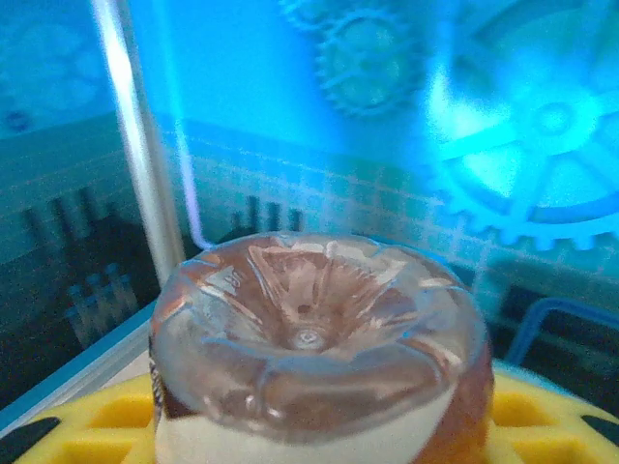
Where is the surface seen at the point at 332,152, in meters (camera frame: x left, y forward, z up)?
(-0.029, 0.512, 0.113)

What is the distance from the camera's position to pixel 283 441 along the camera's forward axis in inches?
2.08

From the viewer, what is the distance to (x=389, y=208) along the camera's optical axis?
506mm

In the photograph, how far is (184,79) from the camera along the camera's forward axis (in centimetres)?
58.5

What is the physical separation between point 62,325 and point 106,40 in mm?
489

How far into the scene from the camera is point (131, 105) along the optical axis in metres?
0.629

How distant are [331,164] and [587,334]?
37.6cm

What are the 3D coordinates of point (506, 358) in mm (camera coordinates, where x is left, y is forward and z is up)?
(-267, 514, -167)

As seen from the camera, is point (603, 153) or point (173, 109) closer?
point (603, 153)

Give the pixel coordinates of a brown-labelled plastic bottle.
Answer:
(309, 338)

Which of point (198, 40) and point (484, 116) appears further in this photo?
point (198, 40)

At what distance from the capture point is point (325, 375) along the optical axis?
0.061 m

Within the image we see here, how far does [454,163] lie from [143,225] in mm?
600

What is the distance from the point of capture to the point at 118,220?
0.705 metres

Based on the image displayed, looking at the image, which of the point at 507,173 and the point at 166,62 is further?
the point at 166,62

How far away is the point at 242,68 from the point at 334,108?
0.149 meters

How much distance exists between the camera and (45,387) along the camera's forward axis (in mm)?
673

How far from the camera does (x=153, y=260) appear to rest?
2.659ft
